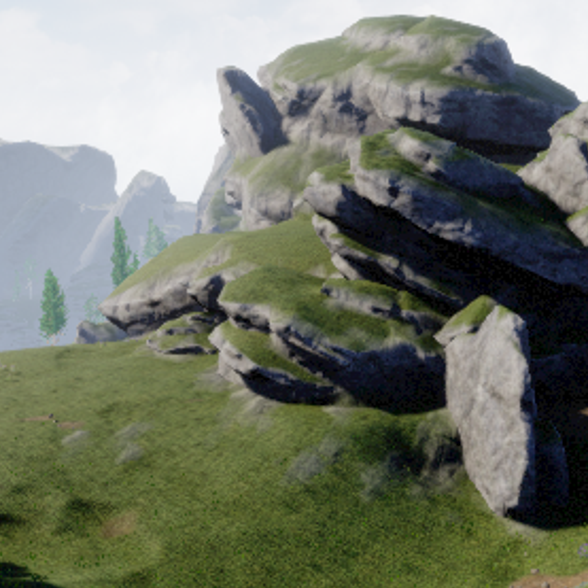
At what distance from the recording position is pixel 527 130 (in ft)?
205

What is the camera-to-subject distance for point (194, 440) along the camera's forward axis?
126ft

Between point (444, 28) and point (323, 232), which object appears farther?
point (444, 28)

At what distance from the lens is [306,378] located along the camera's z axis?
134 feet

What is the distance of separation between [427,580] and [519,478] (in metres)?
6.01

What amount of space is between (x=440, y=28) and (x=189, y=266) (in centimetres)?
3720

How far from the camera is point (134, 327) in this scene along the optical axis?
62.1 m

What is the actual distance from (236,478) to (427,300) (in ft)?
52.9

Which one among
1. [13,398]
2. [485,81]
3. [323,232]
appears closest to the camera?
[13,398]

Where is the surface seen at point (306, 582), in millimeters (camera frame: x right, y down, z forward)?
(452, 11198, 30474)

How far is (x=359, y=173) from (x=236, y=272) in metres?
14.4

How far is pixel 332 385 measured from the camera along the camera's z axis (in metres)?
40.6

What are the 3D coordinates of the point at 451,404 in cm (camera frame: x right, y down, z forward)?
(846, 554, 3912)

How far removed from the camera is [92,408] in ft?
138

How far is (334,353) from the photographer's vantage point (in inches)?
1593

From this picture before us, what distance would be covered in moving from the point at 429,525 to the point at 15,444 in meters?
21.3

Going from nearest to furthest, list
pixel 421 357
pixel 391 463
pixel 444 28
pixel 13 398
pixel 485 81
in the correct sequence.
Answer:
1. pixel 391 463
2. pixel 421 357
3. pixel 13 398
4. pixel 485 81
5. pixel 444 28

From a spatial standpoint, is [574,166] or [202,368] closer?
[574,166]

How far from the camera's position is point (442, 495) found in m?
35.5

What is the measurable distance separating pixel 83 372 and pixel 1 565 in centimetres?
2053

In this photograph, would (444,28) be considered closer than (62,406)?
No

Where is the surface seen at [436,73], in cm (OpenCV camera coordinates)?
(1403, -2186, 6431)

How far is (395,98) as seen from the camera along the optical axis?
64291 millimetres
